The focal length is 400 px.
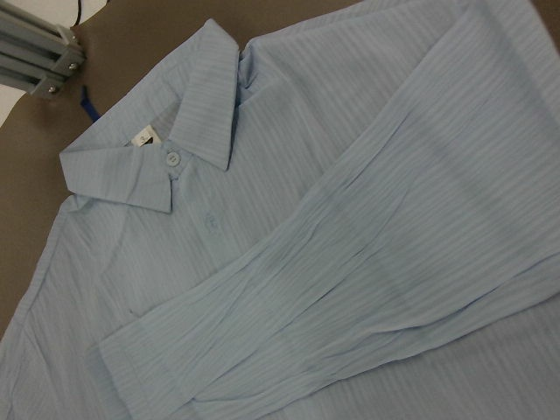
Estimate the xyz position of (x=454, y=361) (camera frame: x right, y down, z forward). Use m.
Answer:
(0.117, 0.103, 0.273)

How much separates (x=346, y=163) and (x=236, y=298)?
0.468ft

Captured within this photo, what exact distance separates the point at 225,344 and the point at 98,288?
0.14 m

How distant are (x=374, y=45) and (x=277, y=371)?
26.1 centimetres

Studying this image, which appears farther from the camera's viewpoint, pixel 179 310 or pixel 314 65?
pixel 179 310

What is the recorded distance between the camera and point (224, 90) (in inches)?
13.20

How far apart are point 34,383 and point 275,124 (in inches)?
14.65

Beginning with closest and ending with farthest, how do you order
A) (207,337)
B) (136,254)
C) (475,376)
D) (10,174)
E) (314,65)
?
(475,376) < (314,65) < (207,337) < (136,254) < (10,174)

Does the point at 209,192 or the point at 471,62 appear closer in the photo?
the point at 471,62

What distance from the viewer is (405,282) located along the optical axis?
0.942 ft

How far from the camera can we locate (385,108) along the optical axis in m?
0.29

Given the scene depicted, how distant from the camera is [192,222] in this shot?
1.158 ft

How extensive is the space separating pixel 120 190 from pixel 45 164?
4.19 inches

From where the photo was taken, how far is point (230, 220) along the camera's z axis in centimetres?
34.1

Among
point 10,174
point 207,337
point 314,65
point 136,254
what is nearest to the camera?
point 314,65

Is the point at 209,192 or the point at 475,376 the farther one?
the point at 209,192

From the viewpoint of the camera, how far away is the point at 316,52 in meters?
0.31

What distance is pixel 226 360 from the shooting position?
338 mm

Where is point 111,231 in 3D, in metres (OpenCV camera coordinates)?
(-0.162, 0.022, 0.386)

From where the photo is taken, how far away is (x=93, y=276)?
39.4 cm

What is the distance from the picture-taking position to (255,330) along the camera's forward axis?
32.9 cm

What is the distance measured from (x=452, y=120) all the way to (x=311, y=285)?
0.16 metres

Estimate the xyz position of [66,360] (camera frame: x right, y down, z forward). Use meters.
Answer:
(-0.217, 0.154, 0.408)
